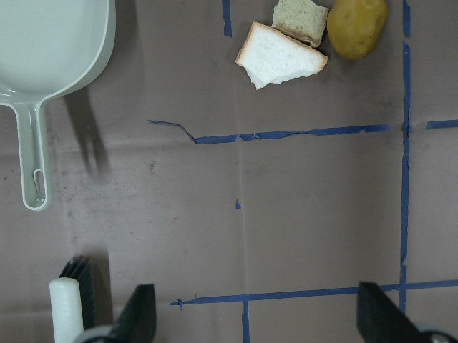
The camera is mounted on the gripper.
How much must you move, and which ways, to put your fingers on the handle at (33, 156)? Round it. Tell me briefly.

Head 24cm left, 5cm up and 24cm forward.

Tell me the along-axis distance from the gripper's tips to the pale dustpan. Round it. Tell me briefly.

Still 30cm.

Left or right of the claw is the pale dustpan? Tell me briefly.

Left, no doubt.

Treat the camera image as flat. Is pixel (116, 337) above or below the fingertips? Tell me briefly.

In the camera image, pixel (116, 337) is below the fingertips.

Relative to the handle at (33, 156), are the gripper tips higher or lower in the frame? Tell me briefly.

In the frame, the gripper tips appear lower than the handle at (33, 156).

